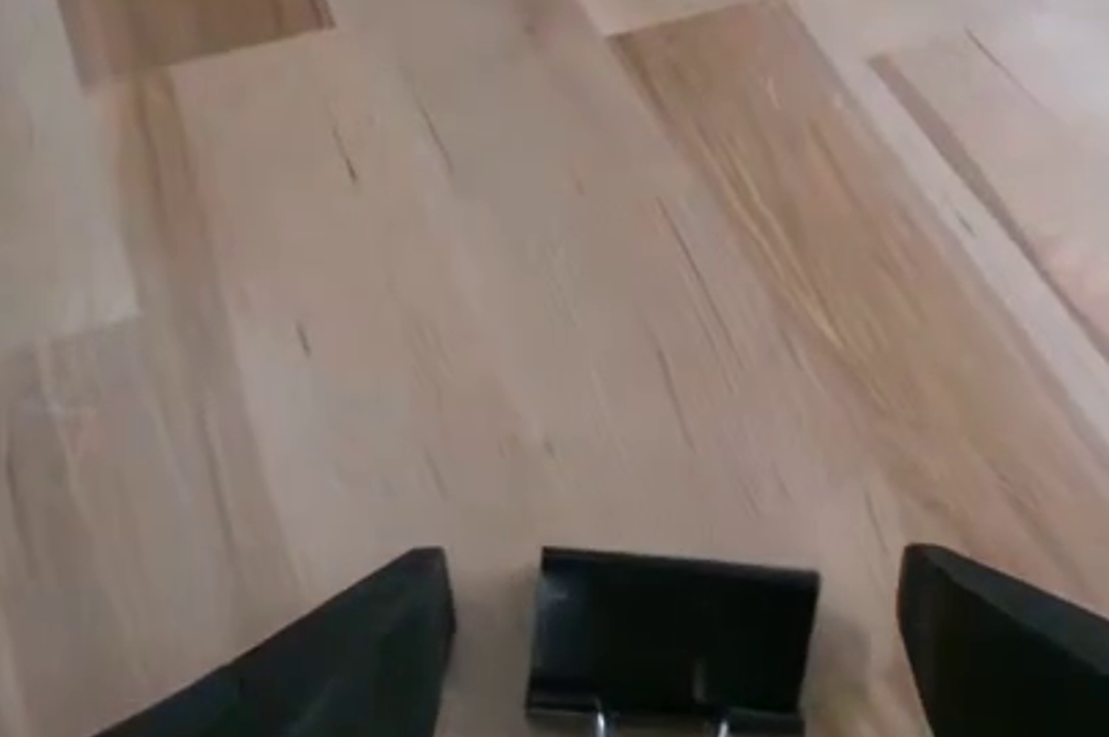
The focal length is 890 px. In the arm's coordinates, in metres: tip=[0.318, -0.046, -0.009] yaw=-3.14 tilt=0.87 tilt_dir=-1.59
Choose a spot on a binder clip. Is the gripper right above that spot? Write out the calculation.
Binder clip: at (676, 642)
Where the gripper would land: (687, 576)
Gap right in the image ≈ -0.002 m
Gap up in the image ≈ -0.010 m
Image right, in the arm's axes = (cos(yaw), sin(yaw)) = (cos(-3.14), sin(-3.14)) = (-1.000, -0.002)
Image up, in the arm's axes = (-sin(yaw), cos(yaw)) = (0.002, -1.000)
Move = gap right × image right + gap up × image up = -0.002 × (-1.000, -0.002) + (-0.010) × (0.002, -1.000) = (0.002, 0.010) m
New position = tip + move = (0.318, -0.046) + (0.002, 0.010) = (0.320, -0.036) m
Length of the move = √(0.002² + 0.010²) = 0.010 m
Lined up (within 0.02 m)? 0.010 < 0.02, so yes
